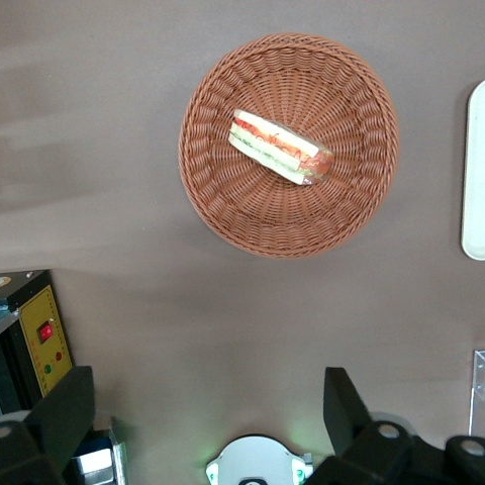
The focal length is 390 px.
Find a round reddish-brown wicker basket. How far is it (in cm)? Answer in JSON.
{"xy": [219, 207], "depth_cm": 57.5}
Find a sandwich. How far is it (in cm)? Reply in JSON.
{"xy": [279, 149], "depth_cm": 47.7}
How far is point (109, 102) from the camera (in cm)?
56.5
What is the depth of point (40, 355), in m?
0.593
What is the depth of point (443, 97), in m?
0.546
